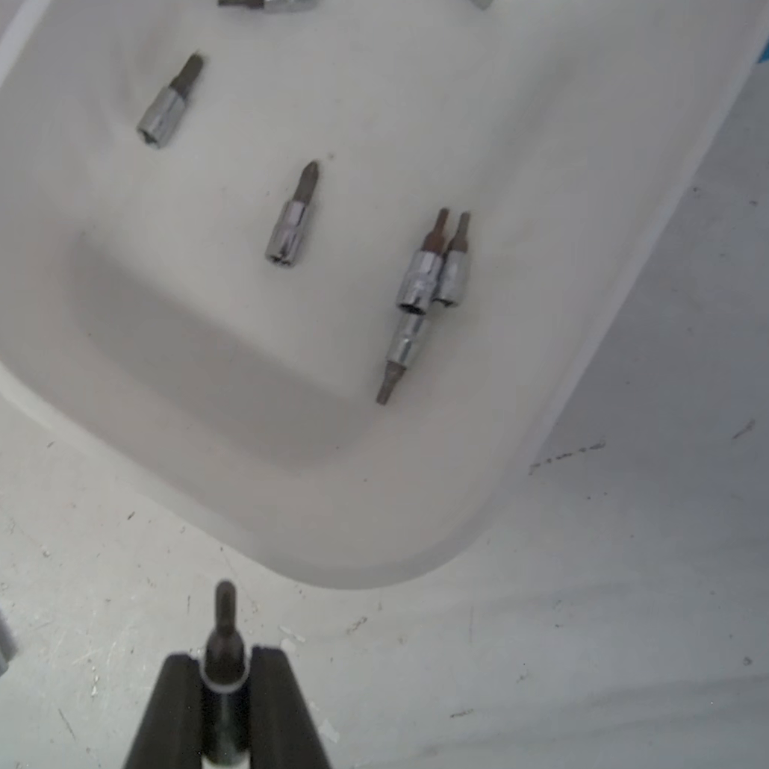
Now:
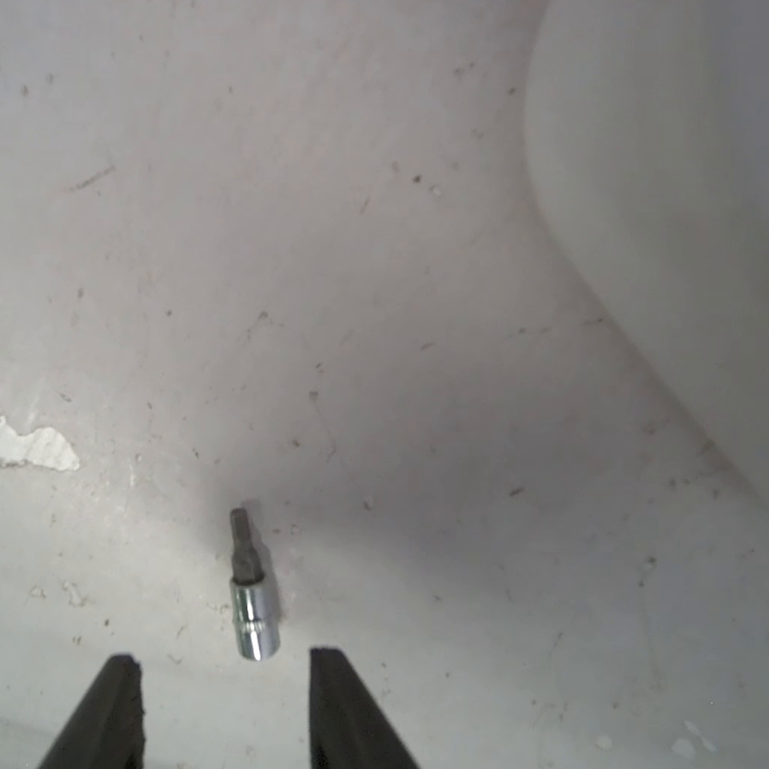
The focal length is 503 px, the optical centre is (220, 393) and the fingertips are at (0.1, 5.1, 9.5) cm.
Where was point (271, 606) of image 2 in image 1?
out of view
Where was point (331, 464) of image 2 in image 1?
[15, 534]
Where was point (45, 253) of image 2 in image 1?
out of view
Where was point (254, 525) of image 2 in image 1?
out of view
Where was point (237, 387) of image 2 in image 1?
out of view
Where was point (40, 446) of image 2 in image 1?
out of view
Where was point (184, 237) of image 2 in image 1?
out of view
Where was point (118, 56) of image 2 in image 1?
out of view
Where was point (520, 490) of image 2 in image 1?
[133, 513]
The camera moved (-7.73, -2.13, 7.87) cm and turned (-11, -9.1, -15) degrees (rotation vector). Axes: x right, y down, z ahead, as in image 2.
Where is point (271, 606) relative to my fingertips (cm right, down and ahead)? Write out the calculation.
Match in image 1: out of view, so can't triangulate
Depth by eye ≈ 12.7 cm
Right of the camera ≈ 1.3 cm
Down from the camera ≈ 5.0 cm
Offset = (right, down, depth) − fingertips = (1.3, 5.0, 12.7) − (0.1, 5.1, 9.5) = (1.2, -0.1, 3.2) cm
Is that point where the fingertips would close? no
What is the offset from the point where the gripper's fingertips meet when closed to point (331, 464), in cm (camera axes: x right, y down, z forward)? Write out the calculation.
Match in image 1: (15, 534)
Lens distortion: small
Without the rotation = (15, 534) rotated by (11, 9.1, 15) degrees = (92, 387)
Disparity in x = 92 − 331 = -239 px
Pixels from centre = 92 − 220 = -128 px
Depth = (focal length × move right − pixels from centre × move ahead) ÷ disparity = (503 × (-7.73) − (-128) × 7.87) ÷ (-239) = (-3888.19 − (-1007.36)) ÷ (-239) = -2880.83 ÷ (-239) = 12.1 cm
Right of the camera = (x − centre x) × depth ÷ focal length = (331 − 220) × 12.1 ÷ 503 = 2.7 cm
Down from the camera = (y − centre y) × depth ÷ focal length = (464 − 393) × 12.1 ÷ 503 = 1.7 cm
Offset = (right, down, depth) − fingertips = (2.7, 1.7, 12.1) − (0.1, 5.1, 9.5) = (2.6, -3.4, 2.6) cm
Is that point where the fingertips would close? no
